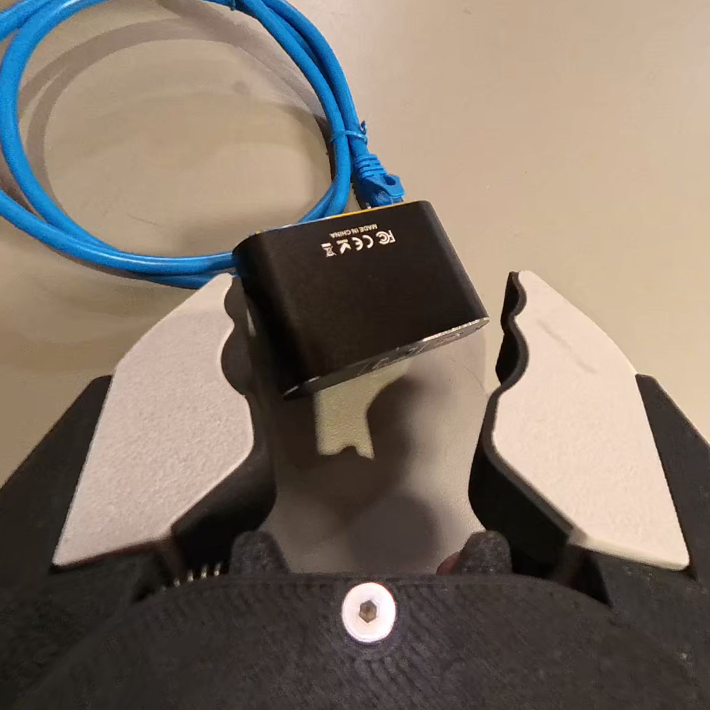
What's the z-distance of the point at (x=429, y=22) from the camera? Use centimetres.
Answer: 20.8 cm
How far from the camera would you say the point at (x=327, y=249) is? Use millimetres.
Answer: 142 mm
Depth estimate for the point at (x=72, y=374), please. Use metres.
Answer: 0.154 m
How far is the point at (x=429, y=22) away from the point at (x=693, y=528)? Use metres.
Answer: 0.243 m
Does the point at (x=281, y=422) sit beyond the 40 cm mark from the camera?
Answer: No
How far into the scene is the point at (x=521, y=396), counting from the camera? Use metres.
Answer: 0.083 m
